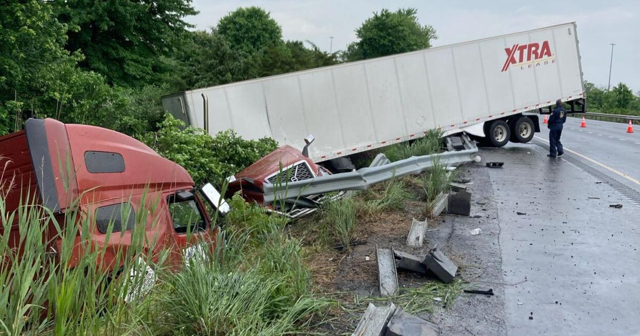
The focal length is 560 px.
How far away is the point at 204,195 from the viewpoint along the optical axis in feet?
18.7

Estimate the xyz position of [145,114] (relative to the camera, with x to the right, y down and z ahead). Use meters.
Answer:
(-5.48, -1.68, 17.59)

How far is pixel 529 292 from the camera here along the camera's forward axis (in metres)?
5.39

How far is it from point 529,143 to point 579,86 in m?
2.82

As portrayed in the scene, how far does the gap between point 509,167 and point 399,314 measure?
11904 mm

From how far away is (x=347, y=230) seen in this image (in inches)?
267

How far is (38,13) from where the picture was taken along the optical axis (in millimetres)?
13641

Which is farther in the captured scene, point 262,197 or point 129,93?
point 129,93

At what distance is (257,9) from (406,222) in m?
66.8

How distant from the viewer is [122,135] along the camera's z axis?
19.6 ft

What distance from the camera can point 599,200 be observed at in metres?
10.4

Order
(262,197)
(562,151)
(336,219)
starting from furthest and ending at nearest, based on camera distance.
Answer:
(562,151)
(262,197)
(336,219)

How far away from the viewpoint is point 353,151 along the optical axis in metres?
16.6

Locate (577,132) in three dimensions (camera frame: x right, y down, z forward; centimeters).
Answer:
(1395, -195, 3034)

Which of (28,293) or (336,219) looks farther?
(336,219)

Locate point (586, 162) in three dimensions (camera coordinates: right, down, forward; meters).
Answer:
(7.73, -0.16, 16.28)

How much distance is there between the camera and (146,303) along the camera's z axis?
11.3 feet

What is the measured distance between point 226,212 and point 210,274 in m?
1.87

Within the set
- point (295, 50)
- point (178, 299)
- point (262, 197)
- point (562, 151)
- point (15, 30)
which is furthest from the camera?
point (295, 50)

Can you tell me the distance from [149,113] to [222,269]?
14443 mm

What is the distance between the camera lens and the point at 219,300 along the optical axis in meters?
3.58

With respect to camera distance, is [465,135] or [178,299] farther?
[465,135]

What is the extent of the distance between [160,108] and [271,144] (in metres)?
6.39
